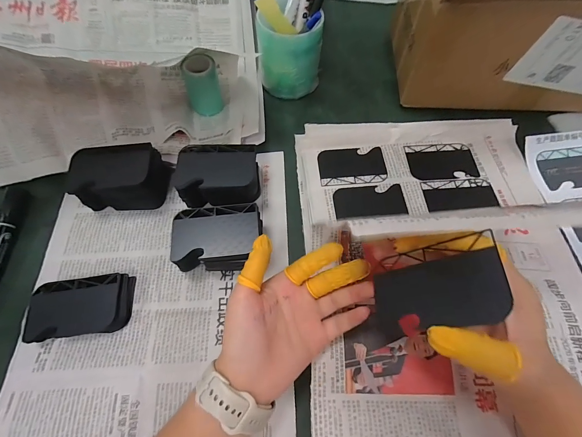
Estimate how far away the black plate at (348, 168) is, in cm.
36.3
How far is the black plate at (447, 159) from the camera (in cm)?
36.9
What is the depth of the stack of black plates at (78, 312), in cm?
28.7
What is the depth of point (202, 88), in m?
0.36
